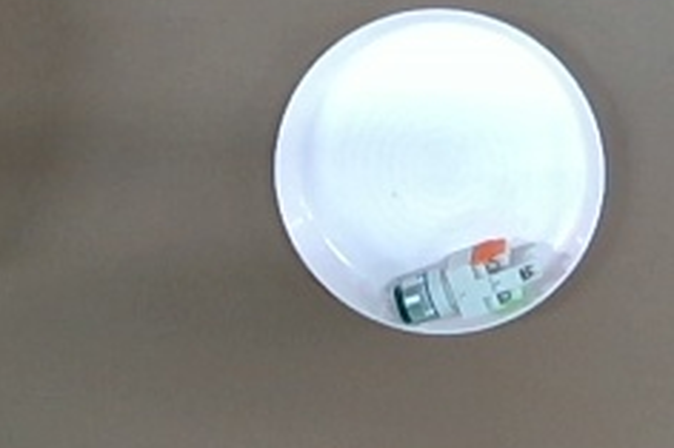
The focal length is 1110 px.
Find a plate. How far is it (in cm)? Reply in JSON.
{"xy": [435, 141], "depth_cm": 63.0}
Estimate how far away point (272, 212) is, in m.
0.645
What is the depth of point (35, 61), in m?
0.642
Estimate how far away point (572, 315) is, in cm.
64.3
